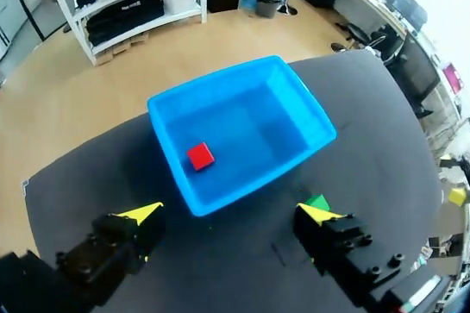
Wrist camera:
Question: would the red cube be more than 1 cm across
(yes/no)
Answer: Yes.

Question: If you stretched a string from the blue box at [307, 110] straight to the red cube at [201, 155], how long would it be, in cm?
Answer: 18 cm.

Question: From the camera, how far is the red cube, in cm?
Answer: 24 cm.

